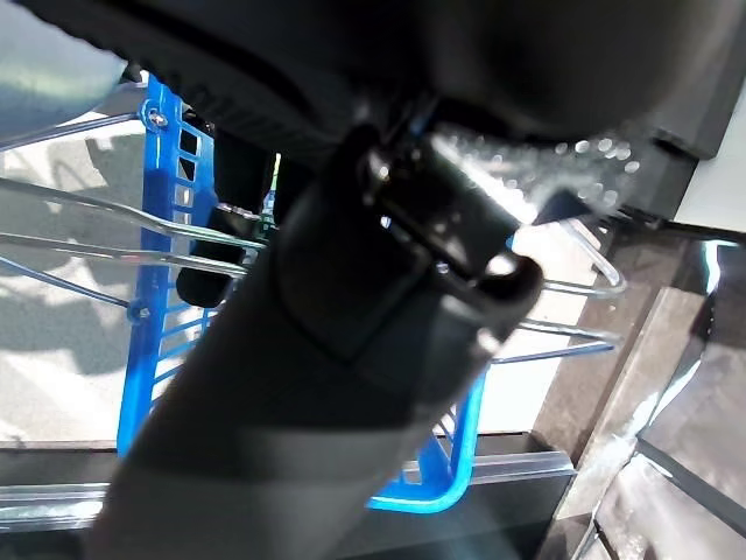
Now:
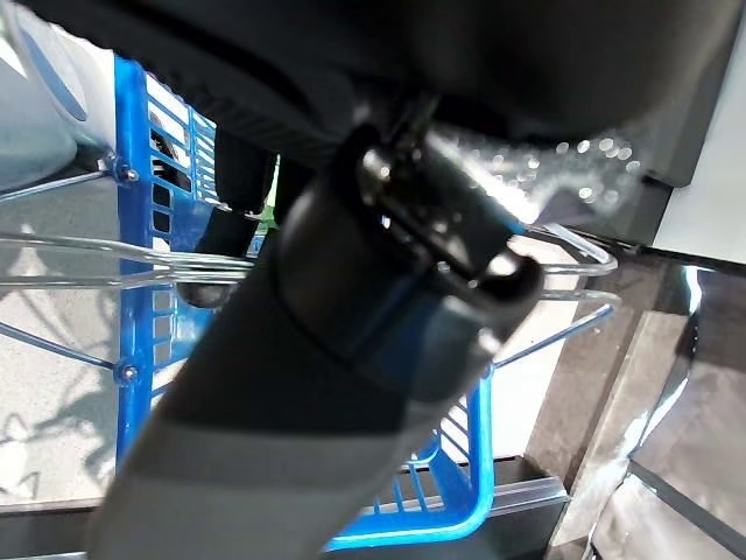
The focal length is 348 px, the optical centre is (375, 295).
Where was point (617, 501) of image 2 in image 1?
[623, 479]
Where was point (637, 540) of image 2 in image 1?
[641, 518]
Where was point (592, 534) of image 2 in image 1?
[596, 512]
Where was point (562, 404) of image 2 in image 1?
[572, 380]
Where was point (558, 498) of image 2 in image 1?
[564, 471]
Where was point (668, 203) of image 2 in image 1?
[692, 176]
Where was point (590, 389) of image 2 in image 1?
[602, 365]
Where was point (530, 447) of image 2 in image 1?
[538, 423]
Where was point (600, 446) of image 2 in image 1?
[609, 422]
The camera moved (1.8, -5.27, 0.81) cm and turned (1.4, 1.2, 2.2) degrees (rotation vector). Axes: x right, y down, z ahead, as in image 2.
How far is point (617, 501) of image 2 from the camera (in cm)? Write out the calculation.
In image 1: (623, 479)
Lens distortion: small
Corrected for the turn = (623, 479) rotated by (-1.4, -1.2, -2.2) degrees = (622, 478)
Parallax in y = 478 - 501 = -23 px
Pixels from centre = 478 - 295 = 183 px
Depth = (focal length * move down - pixels from centre * move ahead) / parallax = (348 * (-5.27) - 183 * 0.81) / (-23) = (-1833.96 - 148.23) / (-23) = -1982.19 / (-23) = 86.2 cm
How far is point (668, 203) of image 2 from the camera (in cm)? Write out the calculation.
In image 1: (692, 176)
Lens distortion: small
Corrected for the turn = (692, 176) rotated by (-1.4, -1.2, -2.2) degrees = (672, 176)
Parallax in y = 176 - 203 = -27 px
Pixels from centre = 176 - 295 = -119 px
Depth = (focal length * move down - pixels from centre * move ahead) / parallax = (348 * (-5.27) - (-119) * 0.81) / (-27) = (-1833.96 - (-96.39)) / (-27) = -1737.57 / (-27) = 64.4 cm
